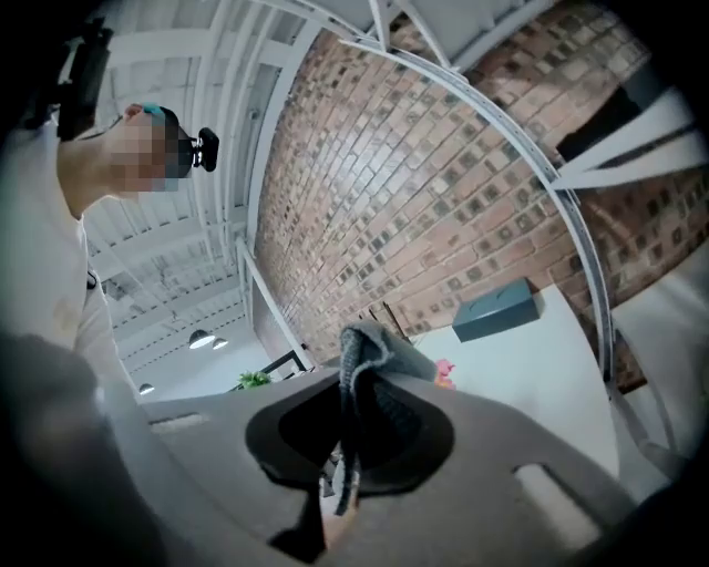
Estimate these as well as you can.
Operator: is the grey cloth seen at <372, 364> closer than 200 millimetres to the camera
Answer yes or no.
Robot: Yes.
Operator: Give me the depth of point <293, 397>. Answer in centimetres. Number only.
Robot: 6.4
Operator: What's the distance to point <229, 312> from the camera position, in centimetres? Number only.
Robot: 381.6
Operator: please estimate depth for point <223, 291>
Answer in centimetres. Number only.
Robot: 292.7
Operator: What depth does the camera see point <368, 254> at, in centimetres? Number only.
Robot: 77.6
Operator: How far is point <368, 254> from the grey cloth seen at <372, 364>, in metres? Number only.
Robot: 0.713
